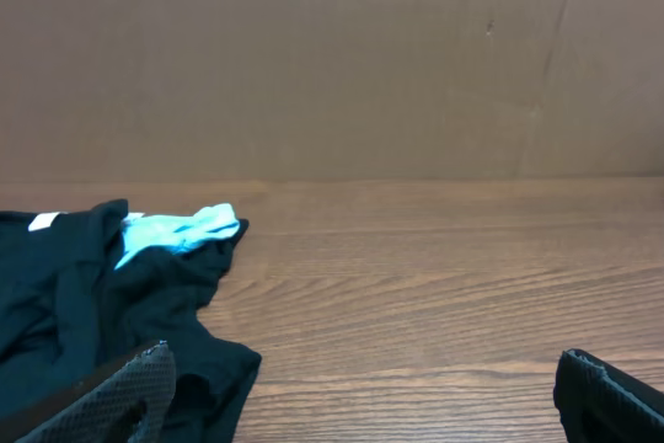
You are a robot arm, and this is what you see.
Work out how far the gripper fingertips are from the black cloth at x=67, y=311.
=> 28.1 cm.
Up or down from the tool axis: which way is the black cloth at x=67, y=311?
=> Down.
